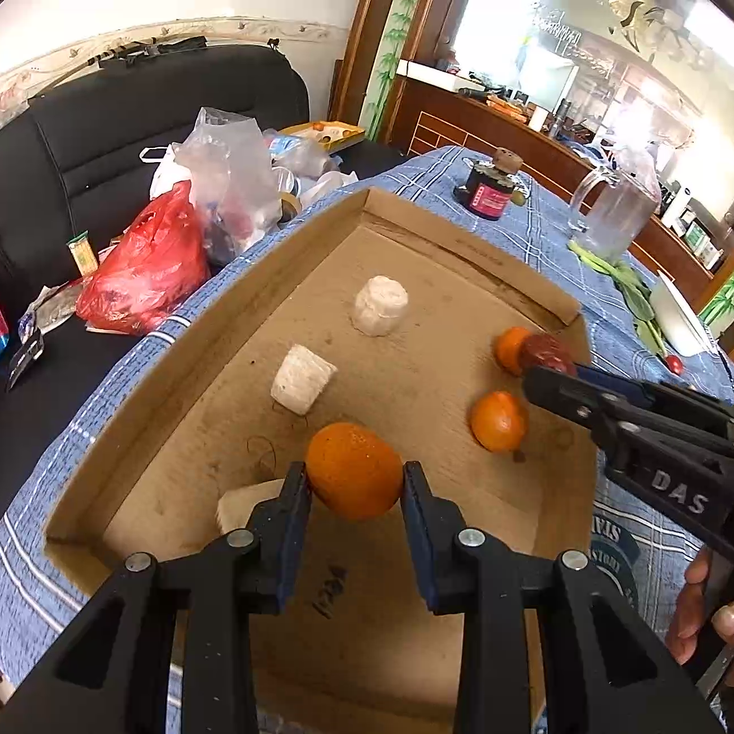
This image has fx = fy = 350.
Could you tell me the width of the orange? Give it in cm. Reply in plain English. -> From the image, the width of the orange is estimated at 3.5 cm.
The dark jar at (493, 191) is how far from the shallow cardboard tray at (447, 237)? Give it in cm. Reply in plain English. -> The straight-line distance between the shallow cardboard tray and the dark jar is 16.2 cm.
